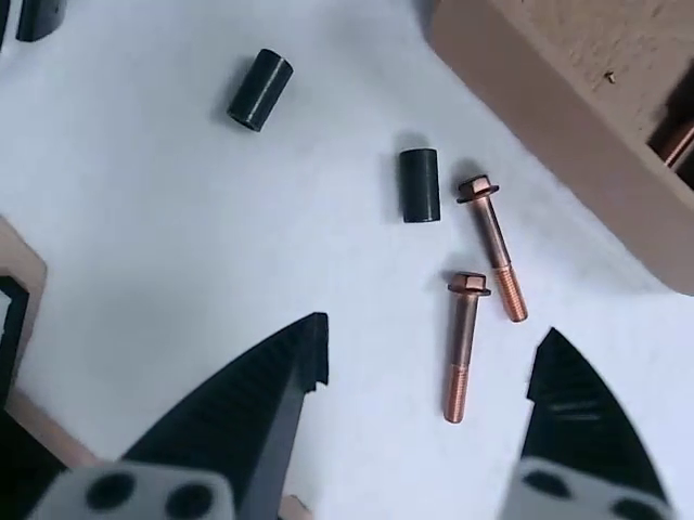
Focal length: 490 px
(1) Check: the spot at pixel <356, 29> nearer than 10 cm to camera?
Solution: no
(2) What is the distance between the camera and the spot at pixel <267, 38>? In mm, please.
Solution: about 234 mm
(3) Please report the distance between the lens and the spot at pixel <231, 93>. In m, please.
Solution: about 0.234 m
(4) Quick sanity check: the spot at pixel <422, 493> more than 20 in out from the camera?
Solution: no
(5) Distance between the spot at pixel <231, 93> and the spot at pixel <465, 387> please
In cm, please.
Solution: about 18.2 cm
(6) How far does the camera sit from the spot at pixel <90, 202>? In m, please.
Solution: about 0.232 m
